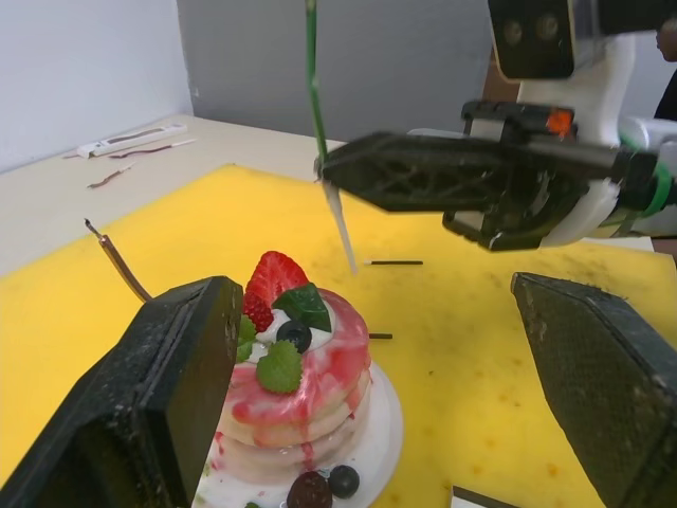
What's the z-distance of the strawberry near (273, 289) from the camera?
Its depth is about 188 millimetres.
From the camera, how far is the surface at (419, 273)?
Approximately 349 millimetres.
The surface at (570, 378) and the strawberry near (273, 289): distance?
Best guess: 133 millimetres.
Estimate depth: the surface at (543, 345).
87 millimetres.
